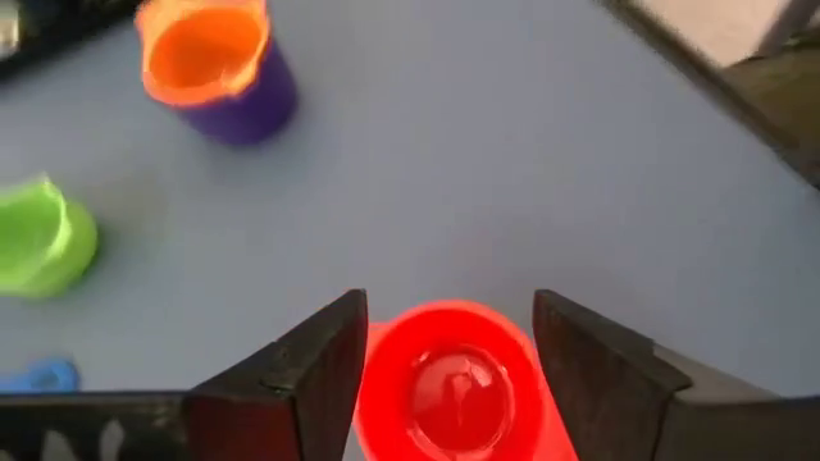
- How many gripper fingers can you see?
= Two fingers
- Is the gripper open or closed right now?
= The gripper is open.
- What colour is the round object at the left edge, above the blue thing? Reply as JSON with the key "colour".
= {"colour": "green"}
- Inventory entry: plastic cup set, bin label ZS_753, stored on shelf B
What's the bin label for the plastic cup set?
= The bin label is ZS_753.
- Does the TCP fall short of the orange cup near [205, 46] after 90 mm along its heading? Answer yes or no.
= Yes
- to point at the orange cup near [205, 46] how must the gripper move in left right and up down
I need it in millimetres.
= left 146 and up 79
